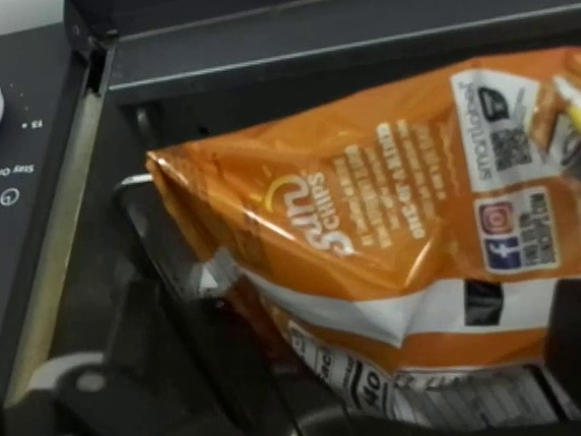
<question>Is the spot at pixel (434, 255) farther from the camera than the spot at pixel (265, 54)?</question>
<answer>no</answer>
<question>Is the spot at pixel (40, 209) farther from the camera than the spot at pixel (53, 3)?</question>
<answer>no</answer>
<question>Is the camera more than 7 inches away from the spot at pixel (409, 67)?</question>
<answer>yes</answer>
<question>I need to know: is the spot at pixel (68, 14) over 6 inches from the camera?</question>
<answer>yes</answer>
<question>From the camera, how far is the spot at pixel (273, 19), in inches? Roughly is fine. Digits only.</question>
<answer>10</answer>
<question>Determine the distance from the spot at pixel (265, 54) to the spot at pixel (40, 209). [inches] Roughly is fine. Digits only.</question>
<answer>3</answer>
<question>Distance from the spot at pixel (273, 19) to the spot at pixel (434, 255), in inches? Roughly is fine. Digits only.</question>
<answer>5</answer>
